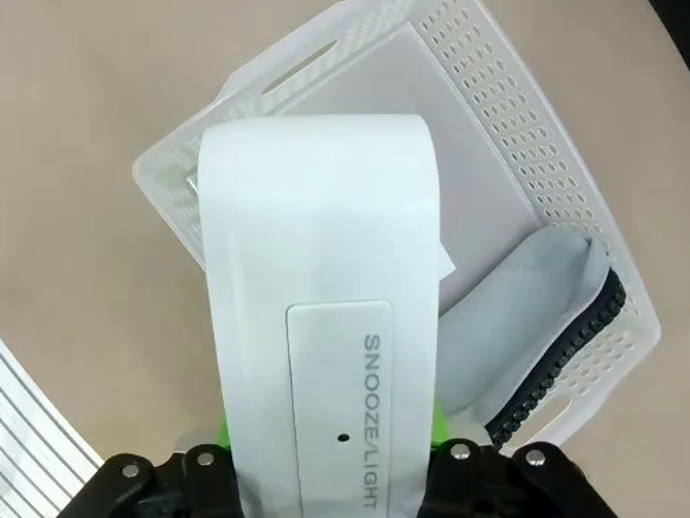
How far is point (145, 205) from me, looking through this camera in centimetres? Tell me briefly.
Roughly 31.4 cm.
How far is point (52, 120) from me, looking through this camera in centimetres? Tell me briefly.
The camera is 29.6 cm from point (52, 120).
What's the straight distance from point (142, 318) over to point (52, 120) in centimetres? Tell me briefly.
About 15.2 cm.
